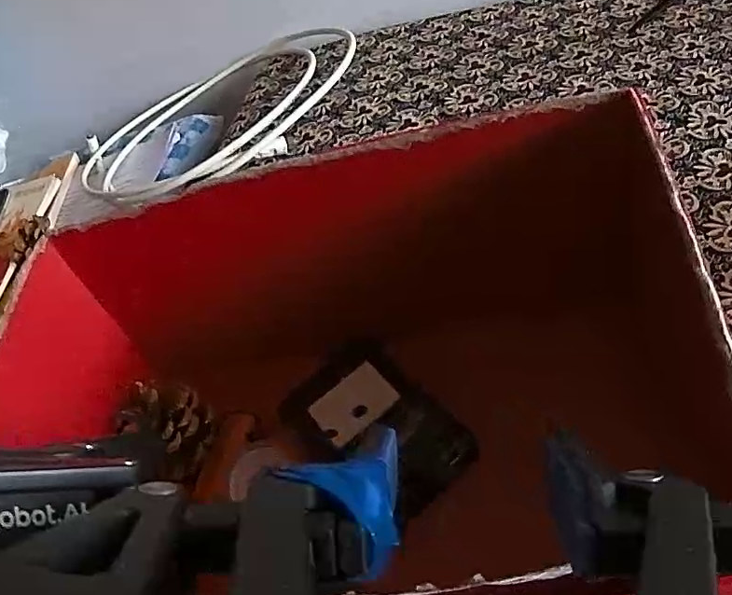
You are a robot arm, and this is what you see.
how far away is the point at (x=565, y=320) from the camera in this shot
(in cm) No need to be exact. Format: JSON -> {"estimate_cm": 34}
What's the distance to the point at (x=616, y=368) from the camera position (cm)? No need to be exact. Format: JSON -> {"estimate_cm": 31}
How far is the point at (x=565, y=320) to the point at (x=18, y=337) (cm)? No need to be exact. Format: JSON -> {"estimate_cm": 27}
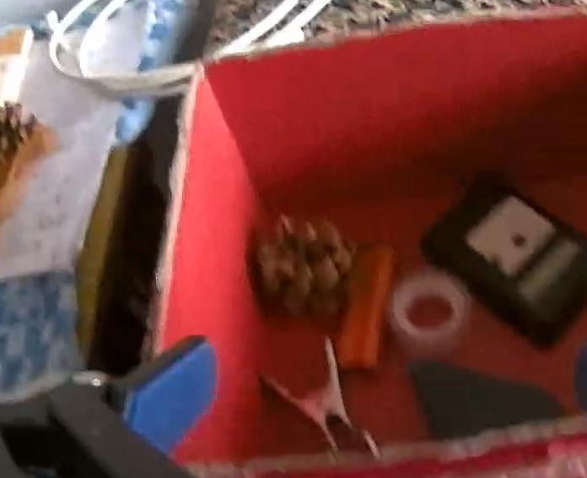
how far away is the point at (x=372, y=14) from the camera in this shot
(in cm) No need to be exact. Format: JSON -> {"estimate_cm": 47}
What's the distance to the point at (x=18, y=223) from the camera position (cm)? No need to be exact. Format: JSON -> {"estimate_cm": 45}
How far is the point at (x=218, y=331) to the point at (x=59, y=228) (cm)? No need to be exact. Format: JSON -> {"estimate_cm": 22}
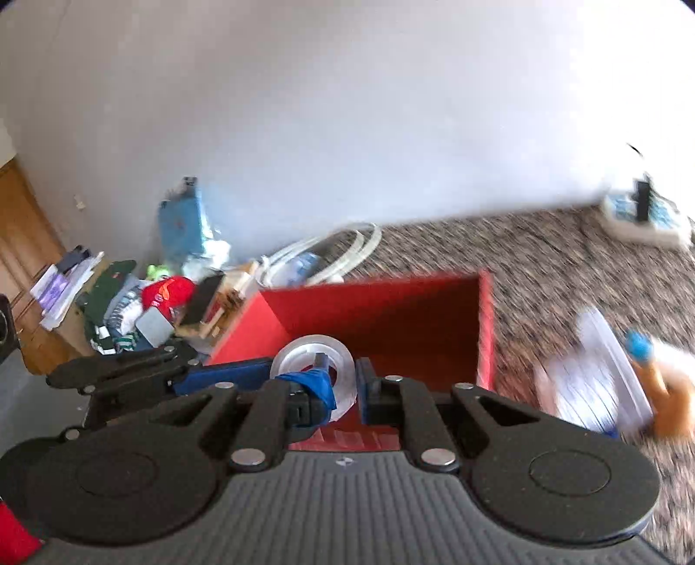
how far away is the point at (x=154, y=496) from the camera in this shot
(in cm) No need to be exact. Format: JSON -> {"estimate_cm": 4}
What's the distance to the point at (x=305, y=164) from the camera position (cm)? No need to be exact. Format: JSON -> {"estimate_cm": 69}
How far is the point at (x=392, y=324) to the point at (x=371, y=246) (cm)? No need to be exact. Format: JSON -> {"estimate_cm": 26}
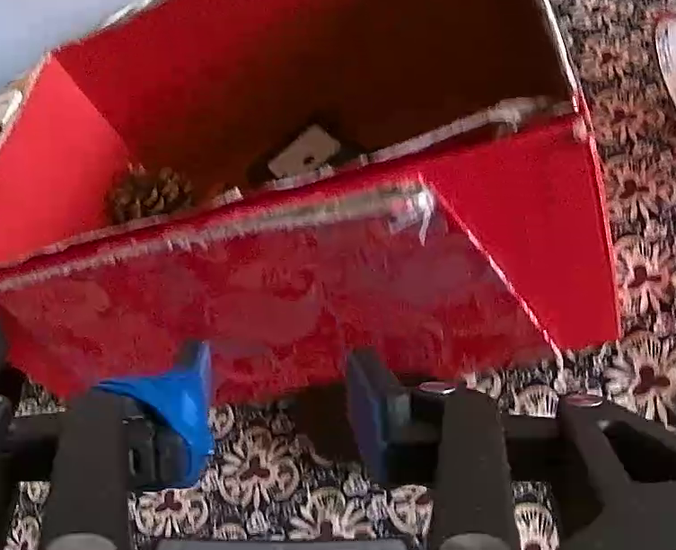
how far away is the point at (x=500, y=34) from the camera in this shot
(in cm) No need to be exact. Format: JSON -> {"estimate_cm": 36}
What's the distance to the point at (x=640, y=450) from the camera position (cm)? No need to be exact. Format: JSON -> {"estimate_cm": 8}
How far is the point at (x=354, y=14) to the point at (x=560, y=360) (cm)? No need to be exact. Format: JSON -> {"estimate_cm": 22}
